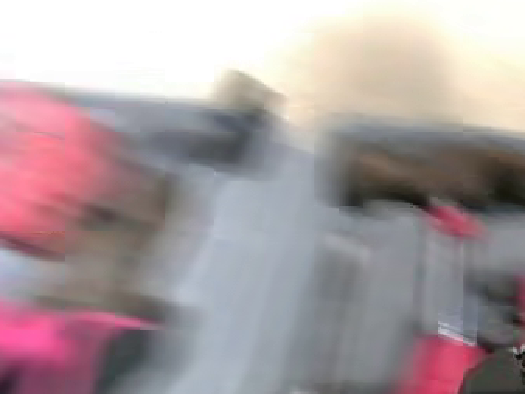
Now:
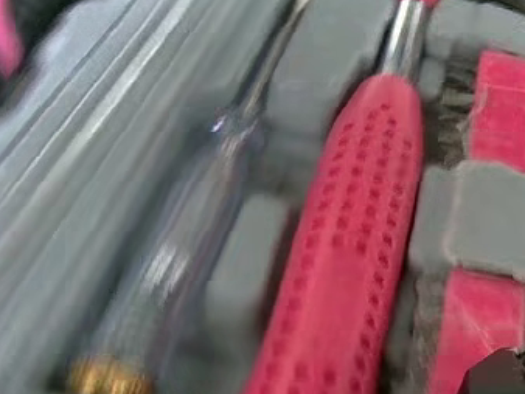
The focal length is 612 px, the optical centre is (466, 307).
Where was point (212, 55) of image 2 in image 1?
[275, 362]
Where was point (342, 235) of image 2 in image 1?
out of view
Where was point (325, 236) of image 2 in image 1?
out of view
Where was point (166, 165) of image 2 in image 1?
out of view
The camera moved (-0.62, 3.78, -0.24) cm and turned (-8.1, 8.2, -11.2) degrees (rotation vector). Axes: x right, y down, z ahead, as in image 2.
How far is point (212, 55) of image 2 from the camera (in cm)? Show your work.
Match in image 1: (275, 362)
Lens distortion: small
Without the rotation = (275, 362) rotated by (8.1, -8.2, 11.2) degrees = (175, 227)
Shift in y = 227 - 55 = 172 px
Pixels from centre = 227 - 307 = -80 px
Depth = (focal length * move down - pixels from centre * move ahead) / shift = (612 * 3.78 - (-80) * (-0.24)) / 172 = (2313.36 - 19.2) / 172 = 2294.16 / 172 = 13.3 cm
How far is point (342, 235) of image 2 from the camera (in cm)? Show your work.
Match in image 1: out of view, so can't triangulate
Depth ≈ 11.2 cm
